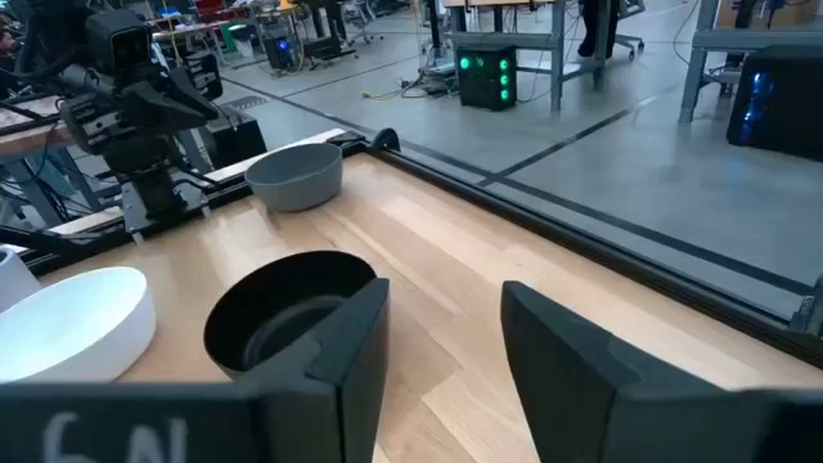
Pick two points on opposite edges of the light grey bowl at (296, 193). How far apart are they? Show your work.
Real size ≈ 13.9 cm
Opposite edges: (252, 189), (341, 167)
Size in the image = √((341 − 252)² + (189 − 167)²) = 92 px
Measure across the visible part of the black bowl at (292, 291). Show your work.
Real size ≈ 15.1 cm
Opposite edges: (208, 354), (343, 253)
Size in the image = √((343 − 208)² + (354 − 253)²) = 169 px
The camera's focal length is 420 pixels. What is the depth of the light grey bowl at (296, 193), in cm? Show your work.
Distance from the camera = focal length × real size ÷ size in the image = 420 × 13.9 ÷ 92 = 63.5 cm
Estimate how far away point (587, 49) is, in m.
3.886
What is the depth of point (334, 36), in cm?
569.4
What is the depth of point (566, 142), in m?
2.908
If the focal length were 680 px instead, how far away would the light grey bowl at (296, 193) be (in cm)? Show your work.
Distance from the camera = focal length × real size ÷ size in the image = 680 × 13.9 ÷ 92 = 102.7 cm
